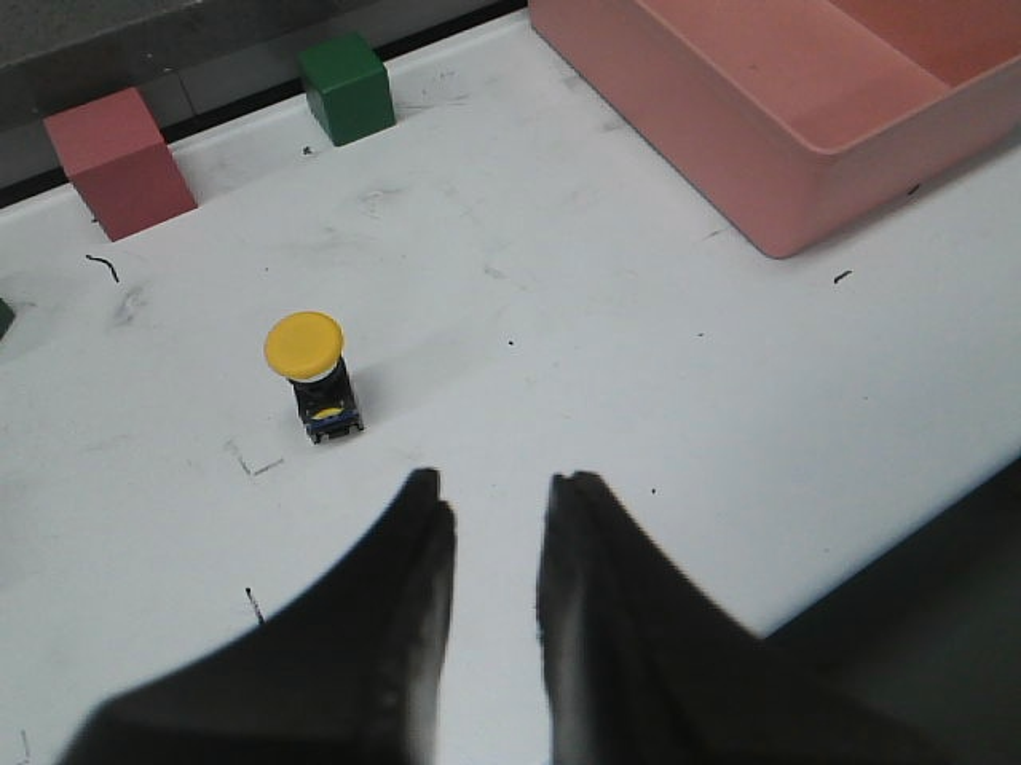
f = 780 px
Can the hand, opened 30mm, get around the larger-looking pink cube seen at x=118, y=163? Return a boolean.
false
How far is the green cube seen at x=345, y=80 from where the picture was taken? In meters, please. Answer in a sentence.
From the viewpoint of this photo, the green cube seen at x=345, y=80 is 0.520m away.
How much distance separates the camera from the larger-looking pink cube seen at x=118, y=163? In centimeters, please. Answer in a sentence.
The camera sees the larger-looking pink cube seen at x=118, y=163 at a depth of 46.9cm.
